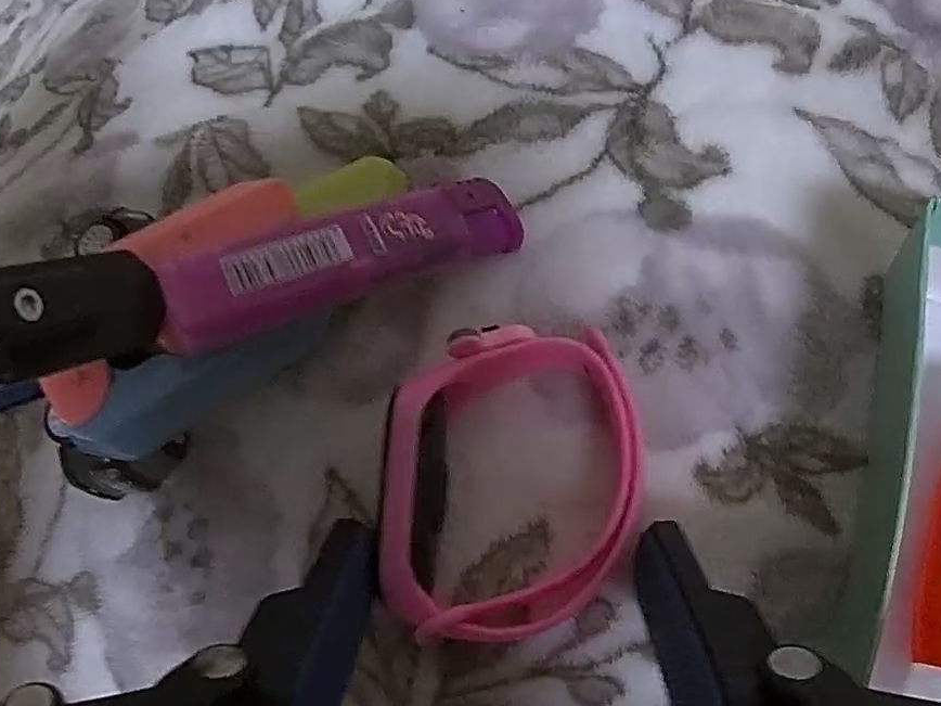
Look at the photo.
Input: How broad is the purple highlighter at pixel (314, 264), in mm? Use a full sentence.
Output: The true width of the purple highlighter at pixel (314, 264) is 18 millimeters.
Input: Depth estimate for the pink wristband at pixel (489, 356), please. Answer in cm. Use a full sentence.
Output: The range from the camera to the pink wristband at pixel (489, 356) is 13.4 centimeters.
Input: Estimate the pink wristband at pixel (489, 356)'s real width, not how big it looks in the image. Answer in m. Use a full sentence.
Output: The true width of the pink wristband at pixel (489, 356) is 0.050 meters.
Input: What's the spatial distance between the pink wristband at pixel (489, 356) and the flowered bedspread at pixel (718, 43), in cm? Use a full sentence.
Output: The estimated distance from the flowered bedspread at pixel (718, 43) to the pink wristband at pixel (489, 356) is 11.7 centimeters.
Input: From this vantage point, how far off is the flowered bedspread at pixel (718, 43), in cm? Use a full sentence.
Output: From where the picture was taken, the flowered bedspread at pixel (718, 43) is about 17.0 centimeters away.
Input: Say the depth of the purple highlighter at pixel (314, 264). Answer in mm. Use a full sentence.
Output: In this image, the depth of the purple highlighter at pixel (314, 264) is roughly 129 millimeters.
